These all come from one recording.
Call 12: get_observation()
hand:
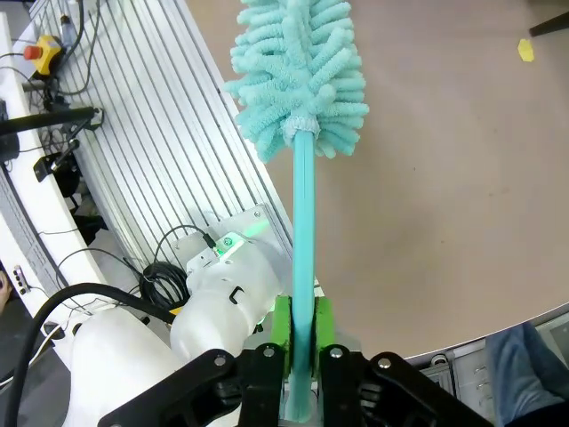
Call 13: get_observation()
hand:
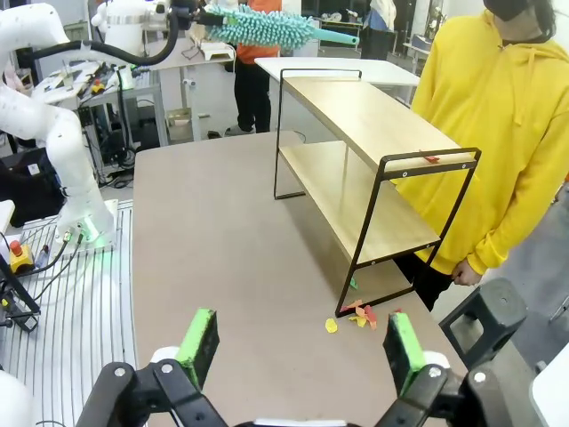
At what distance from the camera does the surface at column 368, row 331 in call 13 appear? 55.6 cm
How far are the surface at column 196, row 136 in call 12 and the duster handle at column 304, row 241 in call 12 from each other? 49.6 cm
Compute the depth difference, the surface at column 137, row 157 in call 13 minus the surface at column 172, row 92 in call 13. -120.8 cm
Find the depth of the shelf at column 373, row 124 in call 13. 44.4 cm
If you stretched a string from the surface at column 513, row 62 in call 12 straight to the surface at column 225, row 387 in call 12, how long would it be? 39.6 cm
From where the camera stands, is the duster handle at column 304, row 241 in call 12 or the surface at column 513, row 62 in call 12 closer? the duster handle at column 304, row 241 in call 12
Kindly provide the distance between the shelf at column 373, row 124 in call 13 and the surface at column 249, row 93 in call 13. 188.6 cm
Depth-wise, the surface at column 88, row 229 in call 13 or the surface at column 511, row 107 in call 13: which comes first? the surface at column 511, row 107 in call 13
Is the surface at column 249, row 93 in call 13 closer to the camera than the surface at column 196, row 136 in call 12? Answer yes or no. no
